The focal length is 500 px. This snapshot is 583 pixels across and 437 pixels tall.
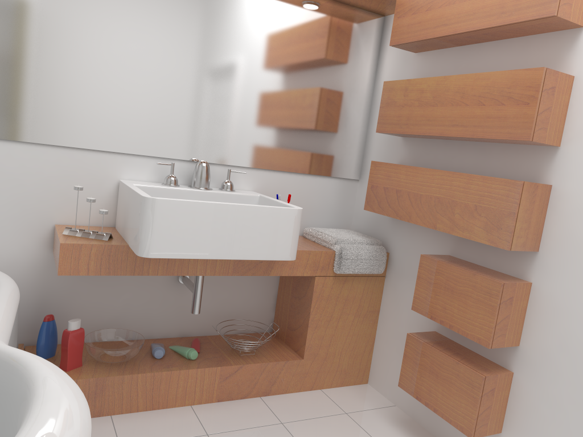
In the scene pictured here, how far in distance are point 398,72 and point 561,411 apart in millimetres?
1689

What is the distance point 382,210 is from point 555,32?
0.99 m

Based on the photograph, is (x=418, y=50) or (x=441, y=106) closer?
(x=441, y=106)

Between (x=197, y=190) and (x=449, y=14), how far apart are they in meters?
1.30

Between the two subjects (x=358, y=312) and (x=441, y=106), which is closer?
(x=441, y=106)

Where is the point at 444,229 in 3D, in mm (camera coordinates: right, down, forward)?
(614, 44, 2021)

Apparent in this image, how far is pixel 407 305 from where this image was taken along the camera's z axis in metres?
2.43

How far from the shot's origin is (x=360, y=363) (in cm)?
261

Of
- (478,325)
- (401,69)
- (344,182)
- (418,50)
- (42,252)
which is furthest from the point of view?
(344,182)

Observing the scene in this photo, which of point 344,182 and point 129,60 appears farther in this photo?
point 344,182

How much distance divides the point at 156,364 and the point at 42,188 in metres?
0.88

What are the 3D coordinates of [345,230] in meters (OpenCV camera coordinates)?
(0.30, 0.06, 2.74)

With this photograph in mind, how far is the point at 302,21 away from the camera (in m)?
2.49

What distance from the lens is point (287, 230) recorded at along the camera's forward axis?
205 cm

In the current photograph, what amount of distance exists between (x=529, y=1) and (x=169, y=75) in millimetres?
1456

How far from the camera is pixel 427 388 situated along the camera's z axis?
2057mm

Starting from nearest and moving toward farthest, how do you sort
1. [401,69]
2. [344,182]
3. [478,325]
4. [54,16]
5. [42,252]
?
1. [478,325]
2. [54,16]
3. [42,252]
4. [401,69]
5. [344,182]

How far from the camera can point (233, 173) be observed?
2.48 metres

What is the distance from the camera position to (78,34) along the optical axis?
6.73 ft

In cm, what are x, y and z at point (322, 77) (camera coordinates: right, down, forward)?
(16, -73, 260)

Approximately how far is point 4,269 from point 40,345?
0.35m

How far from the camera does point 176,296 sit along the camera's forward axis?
246 cm

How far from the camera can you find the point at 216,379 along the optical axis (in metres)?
2.23
